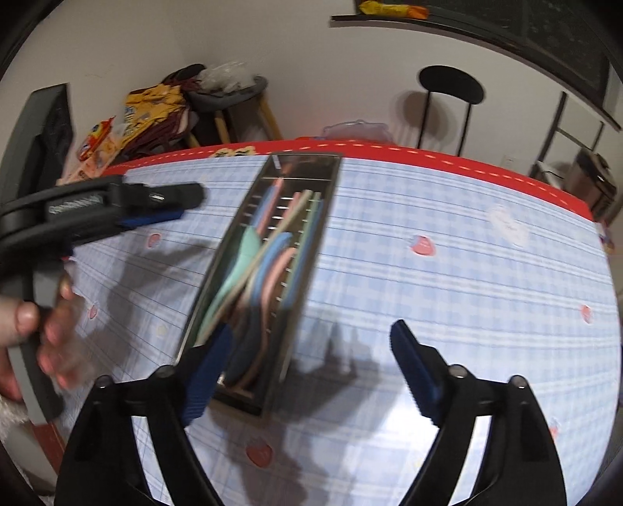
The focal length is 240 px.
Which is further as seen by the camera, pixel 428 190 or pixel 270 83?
pixel 270 83

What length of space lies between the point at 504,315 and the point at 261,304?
23.8 cm

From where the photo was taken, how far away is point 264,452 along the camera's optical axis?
152mm

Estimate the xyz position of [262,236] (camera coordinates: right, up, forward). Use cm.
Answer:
(-5.2, 2.4, 26.0)

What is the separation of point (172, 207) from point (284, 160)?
19.1 cm

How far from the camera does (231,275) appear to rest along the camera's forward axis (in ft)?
0.675

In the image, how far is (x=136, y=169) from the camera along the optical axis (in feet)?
1.488

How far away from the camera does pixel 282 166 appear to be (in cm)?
29.9

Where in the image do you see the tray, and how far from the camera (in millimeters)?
(315, 248), 201 millimeters

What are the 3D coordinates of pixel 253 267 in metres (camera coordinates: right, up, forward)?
(-0.052, -0.008, 0.217)

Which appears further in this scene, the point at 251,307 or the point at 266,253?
the point at 266,253

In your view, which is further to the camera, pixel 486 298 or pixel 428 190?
pixel 428 190

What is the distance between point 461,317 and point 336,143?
0.993 ft

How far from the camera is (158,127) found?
57.2cm

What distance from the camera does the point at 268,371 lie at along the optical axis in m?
0.170

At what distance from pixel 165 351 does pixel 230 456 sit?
0.130 m

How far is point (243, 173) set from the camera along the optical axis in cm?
34.1

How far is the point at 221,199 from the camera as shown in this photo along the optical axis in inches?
12.49
